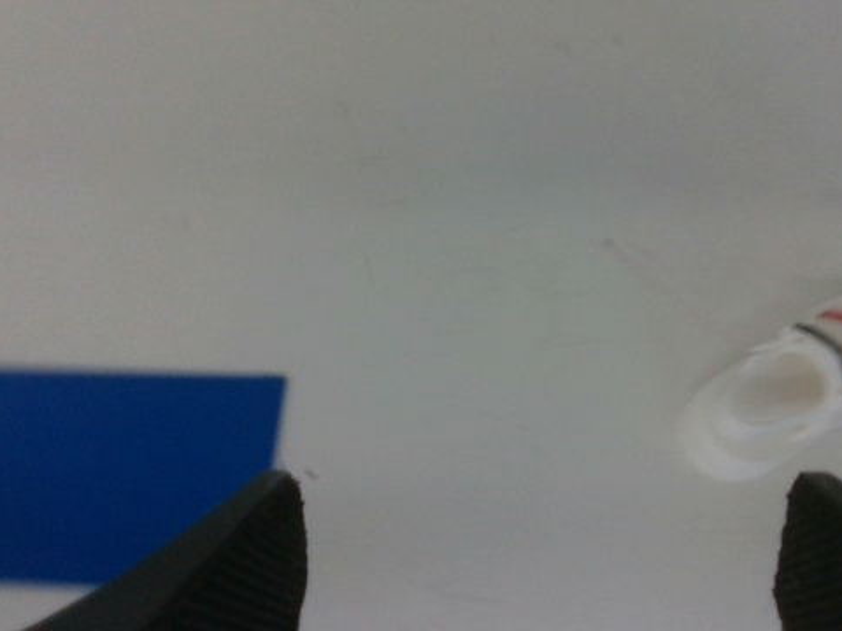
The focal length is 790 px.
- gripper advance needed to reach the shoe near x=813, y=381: 21.1 cm
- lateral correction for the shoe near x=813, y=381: right
